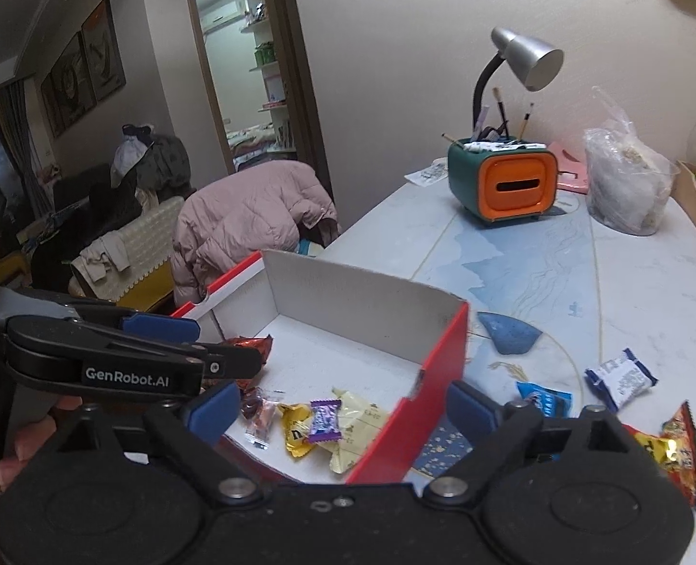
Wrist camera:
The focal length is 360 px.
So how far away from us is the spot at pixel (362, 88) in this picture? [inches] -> About 44.7 inches.
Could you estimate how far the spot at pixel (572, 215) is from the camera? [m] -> About 0.655 metres.
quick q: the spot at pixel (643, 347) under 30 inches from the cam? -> Yes.
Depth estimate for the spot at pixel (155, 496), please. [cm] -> About 4.7 centimetres.
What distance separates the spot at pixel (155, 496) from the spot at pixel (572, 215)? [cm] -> About 81.9 centimetres.
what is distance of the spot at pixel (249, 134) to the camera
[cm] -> About 377.4 centimetres.
